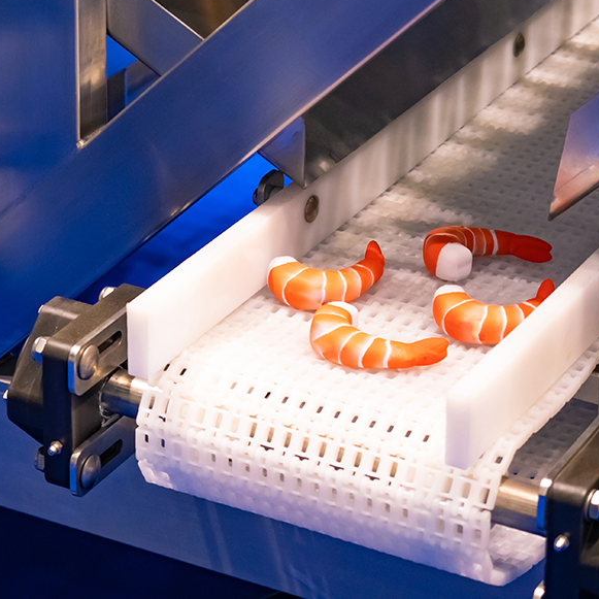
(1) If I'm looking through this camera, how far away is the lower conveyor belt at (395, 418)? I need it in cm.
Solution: roughly 129.6 cm
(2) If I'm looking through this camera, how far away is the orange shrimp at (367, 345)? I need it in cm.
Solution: roughly 133.8 cm
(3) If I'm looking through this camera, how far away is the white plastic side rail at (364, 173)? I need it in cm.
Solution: roughly 154.2 cm
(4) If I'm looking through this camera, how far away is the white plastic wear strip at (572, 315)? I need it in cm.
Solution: roughly 130.8 cm
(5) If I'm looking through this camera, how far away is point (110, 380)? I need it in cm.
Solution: roughly 134.5 cm
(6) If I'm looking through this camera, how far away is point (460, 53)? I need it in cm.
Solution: roughly 164.4 cm
